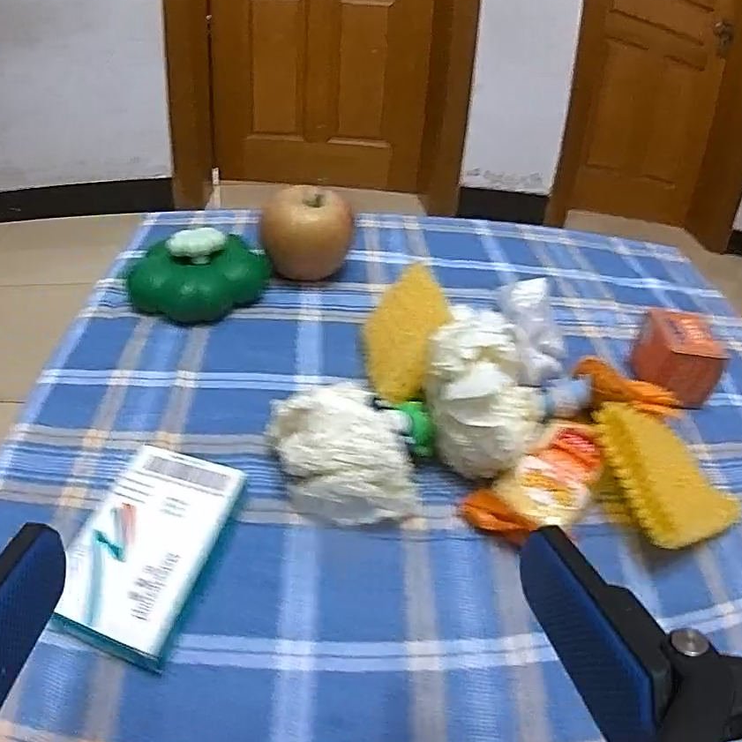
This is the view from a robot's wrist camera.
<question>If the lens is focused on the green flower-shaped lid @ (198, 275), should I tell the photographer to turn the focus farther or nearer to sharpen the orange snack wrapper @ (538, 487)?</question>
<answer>nearer</answer>
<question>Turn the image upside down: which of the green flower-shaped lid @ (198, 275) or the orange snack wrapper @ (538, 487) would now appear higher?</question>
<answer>the orange snack wrapper</answer>
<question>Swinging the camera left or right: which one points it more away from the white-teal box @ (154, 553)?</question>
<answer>right</answer>
